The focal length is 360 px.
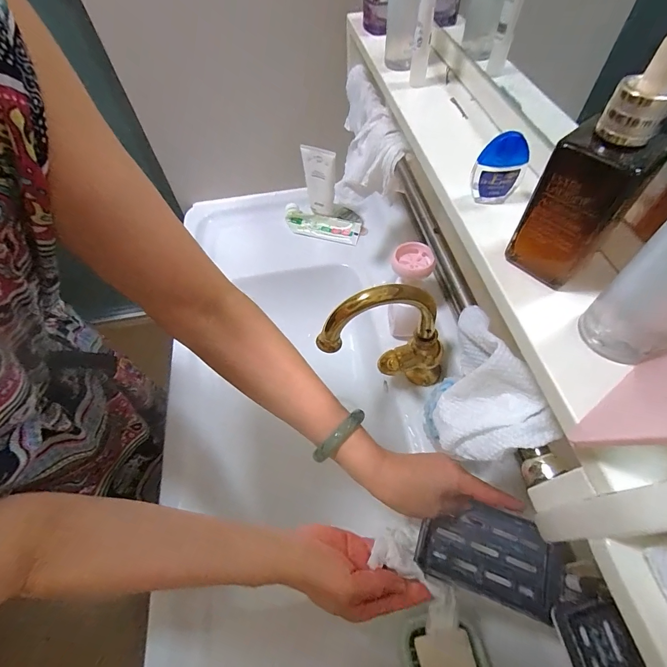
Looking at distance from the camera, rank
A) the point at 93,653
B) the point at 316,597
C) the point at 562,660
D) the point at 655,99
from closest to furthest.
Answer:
the point at 655,99
the point at 316,597
the point at 562,660
the point at 93,653

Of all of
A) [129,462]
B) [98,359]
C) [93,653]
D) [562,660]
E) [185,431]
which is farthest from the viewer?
[93,653]

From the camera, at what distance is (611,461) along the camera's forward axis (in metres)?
0.177

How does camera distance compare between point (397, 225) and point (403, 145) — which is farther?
point (397, 225)

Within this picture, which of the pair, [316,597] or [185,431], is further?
[185,431]

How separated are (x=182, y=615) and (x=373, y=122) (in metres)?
0.682

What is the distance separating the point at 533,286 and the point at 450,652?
400mm

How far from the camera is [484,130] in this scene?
349 millimetres

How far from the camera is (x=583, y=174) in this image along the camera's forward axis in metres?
0.190

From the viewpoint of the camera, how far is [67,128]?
0.684 ft

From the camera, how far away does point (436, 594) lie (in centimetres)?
32.4

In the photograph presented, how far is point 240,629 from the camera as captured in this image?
0.426 metres

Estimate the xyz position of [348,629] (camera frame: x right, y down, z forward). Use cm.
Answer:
(1.8, 35.1, 42.2)

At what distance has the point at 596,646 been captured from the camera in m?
0.281

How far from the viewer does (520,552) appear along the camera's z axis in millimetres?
347

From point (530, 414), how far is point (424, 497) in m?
0.123

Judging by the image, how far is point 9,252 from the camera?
240mm

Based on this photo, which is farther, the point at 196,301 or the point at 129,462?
the point at 129,462

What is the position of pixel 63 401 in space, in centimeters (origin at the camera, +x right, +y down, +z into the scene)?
(-34.6, 8.7, 45.6)

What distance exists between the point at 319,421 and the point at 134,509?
0.205 meters

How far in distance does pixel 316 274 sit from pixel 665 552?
0.694 meters

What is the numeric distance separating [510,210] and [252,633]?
21.12 inches

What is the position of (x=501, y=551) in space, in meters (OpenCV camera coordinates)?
(0.164, 0.214, 0.348)
